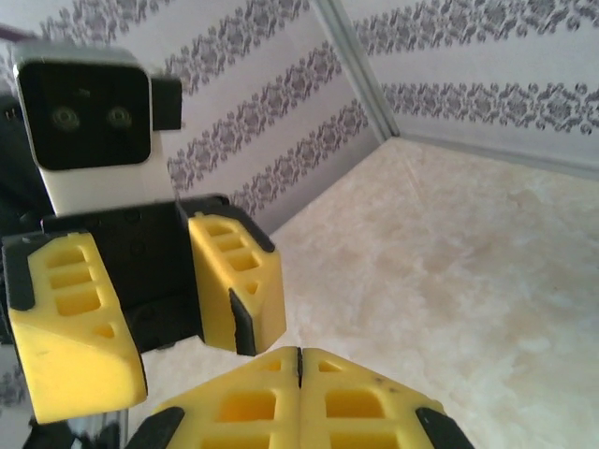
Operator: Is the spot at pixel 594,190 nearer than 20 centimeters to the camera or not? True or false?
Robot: false
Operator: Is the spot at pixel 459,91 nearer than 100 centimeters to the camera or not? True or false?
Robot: true
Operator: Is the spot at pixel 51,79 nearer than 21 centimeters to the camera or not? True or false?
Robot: true
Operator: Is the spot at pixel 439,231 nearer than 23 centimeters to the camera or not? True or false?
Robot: false
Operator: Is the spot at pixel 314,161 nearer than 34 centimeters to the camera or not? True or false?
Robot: false
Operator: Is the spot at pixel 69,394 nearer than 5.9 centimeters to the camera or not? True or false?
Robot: false
